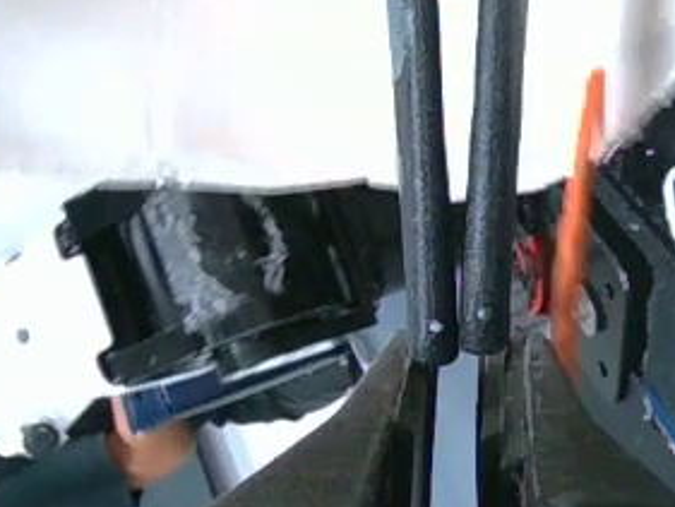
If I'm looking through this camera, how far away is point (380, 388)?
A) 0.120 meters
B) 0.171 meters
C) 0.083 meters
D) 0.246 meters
A
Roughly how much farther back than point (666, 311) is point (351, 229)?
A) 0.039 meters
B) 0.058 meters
B
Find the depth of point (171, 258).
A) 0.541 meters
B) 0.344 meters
B
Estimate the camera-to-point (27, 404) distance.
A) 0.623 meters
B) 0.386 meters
B
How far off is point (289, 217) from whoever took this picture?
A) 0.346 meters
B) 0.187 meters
A
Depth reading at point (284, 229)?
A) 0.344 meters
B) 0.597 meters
A
